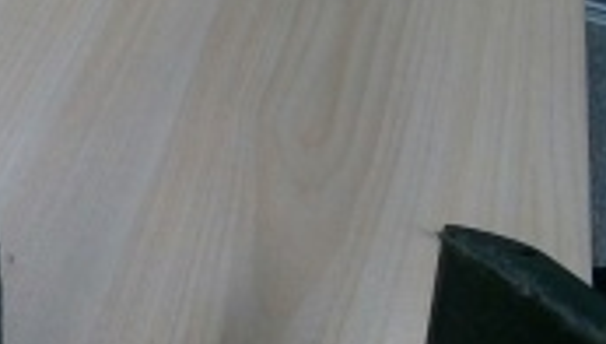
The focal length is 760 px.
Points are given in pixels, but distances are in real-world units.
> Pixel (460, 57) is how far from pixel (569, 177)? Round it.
I'd say 5cm.
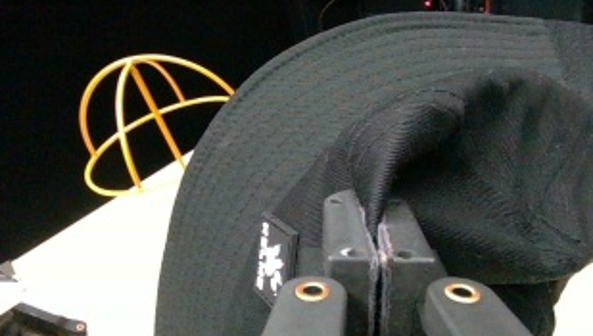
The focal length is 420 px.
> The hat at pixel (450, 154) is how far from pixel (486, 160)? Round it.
I'd say 1cm.
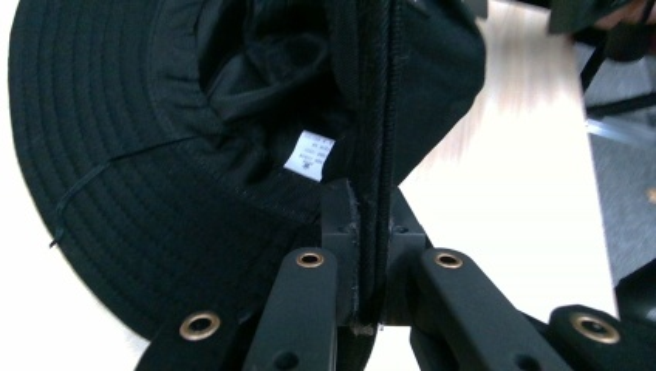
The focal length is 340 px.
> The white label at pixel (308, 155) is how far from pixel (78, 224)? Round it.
I'd say 11cm.
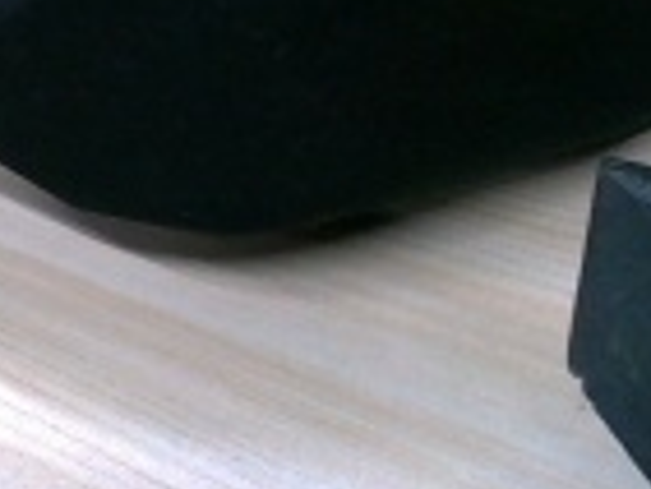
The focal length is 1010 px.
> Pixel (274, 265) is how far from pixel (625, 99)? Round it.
I'd say 6cm.
